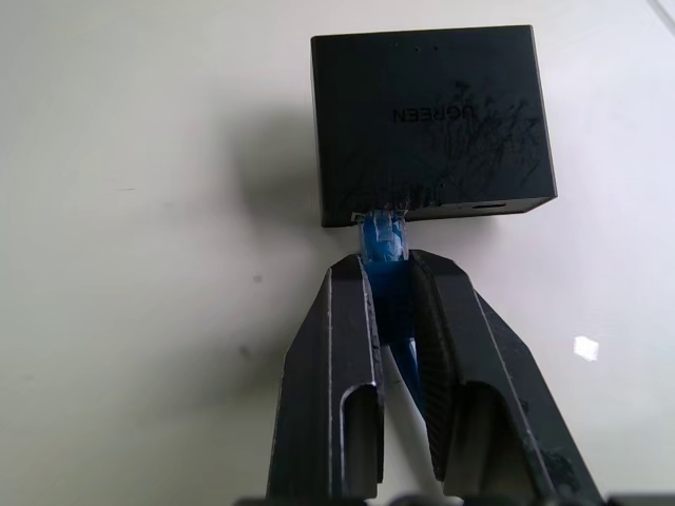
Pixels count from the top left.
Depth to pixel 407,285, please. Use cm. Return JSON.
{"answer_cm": 9.4}
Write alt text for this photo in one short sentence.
A dark gripper holds a blue piece against the edge of a black UGREEN box on a pale surface.
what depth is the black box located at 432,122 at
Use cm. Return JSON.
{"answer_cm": 9.0}
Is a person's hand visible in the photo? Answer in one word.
No
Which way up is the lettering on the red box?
The box is black, not red, and its lettering is upside down.
